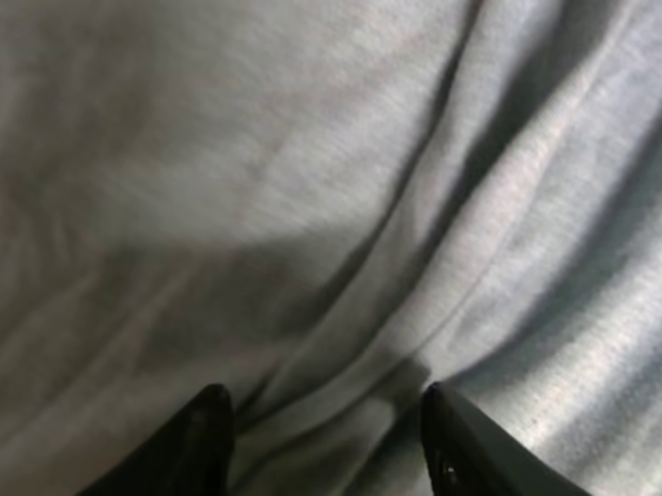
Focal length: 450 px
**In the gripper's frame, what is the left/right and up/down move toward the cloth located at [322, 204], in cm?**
Left by 0.1 centimetres, up by 3.4 centimetres.

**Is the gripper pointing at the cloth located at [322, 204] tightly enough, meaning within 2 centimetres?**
no

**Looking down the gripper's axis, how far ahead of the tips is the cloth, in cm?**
Roughly 3.2 centimetres.

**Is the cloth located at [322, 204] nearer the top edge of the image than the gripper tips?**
Yes.

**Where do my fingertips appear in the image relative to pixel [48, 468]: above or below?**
Above.

